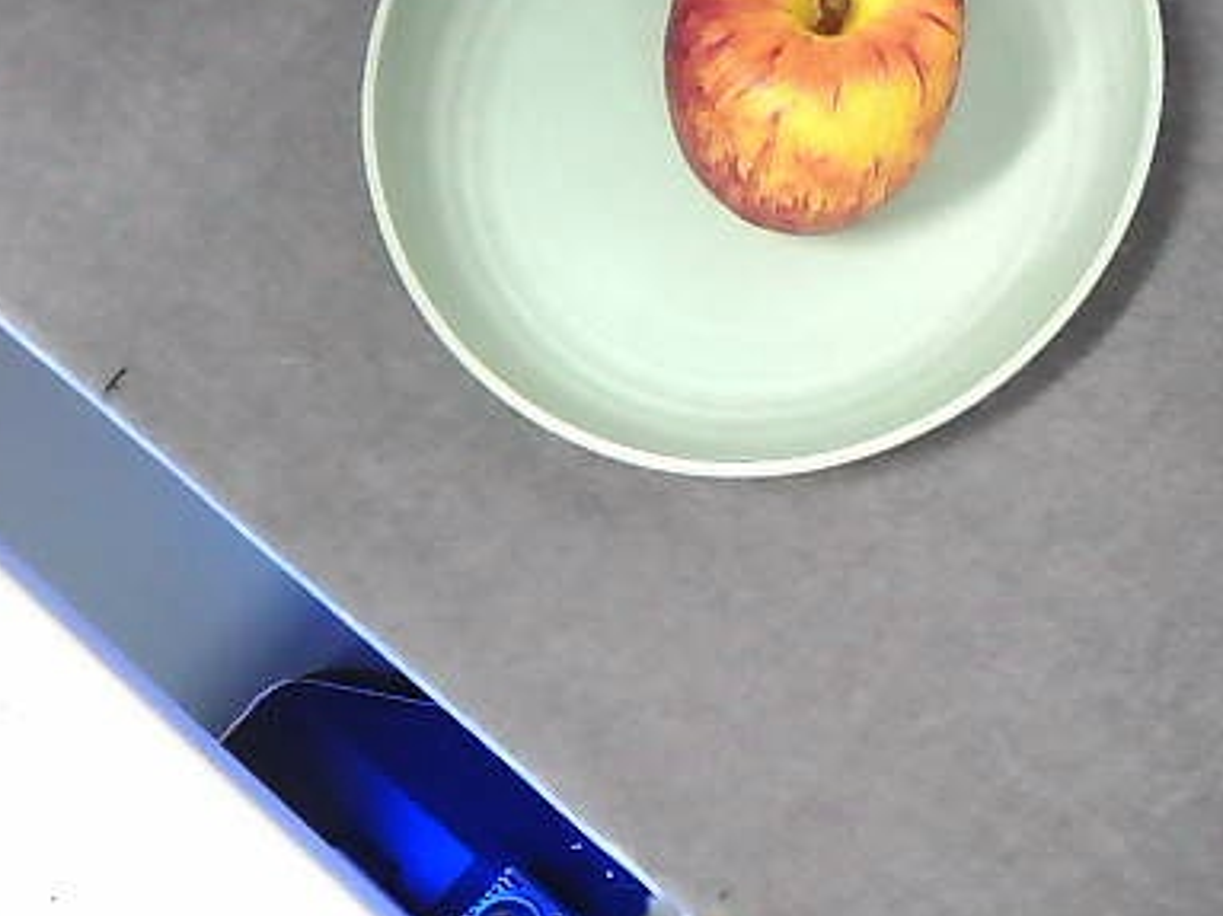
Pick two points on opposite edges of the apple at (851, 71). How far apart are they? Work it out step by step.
Actual size: about 6.5 cm
Endpoints: (665, 71), (959, 71)
Size in the image = 959 - 665 = 294 px
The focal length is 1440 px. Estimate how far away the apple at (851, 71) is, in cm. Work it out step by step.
Depth = focal length * actual size / size in the image = 1440 * 6.5 / 294 = 31.8 cm
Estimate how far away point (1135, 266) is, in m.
0.369
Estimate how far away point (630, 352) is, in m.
0.382
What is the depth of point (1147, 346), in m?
0.367
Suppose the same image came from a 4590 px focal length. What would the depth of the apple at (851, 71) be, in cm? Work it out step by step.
Depth = focal length * actual size / size in the image = 4590 * 6.5 / 294 = 101.5 cm
